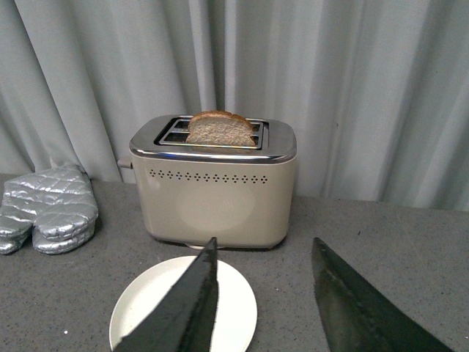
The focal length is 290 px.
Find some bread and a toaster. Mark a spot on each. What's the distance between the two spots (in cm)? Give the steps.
Bread: pixel (210, 127), depth ≈ 41.1 cm
Toaster: pixel (229, 193), depth ≈ 42.4 cm
Difference across the image ≈ 9.7 cm
Depth difference = 42.4 − 41.1 = 1.3 cm
Total distance = √(difference across the image² + depth difference²) = √(9.7² + 1.3²) = 9.8 cm
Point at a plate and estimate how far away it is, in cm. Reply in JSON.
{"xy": [237, 309], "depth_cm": 39.3}
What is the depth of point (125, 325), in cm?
37.4
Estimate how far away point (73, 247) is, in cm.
49.1
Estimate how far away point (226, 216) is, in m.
0.448
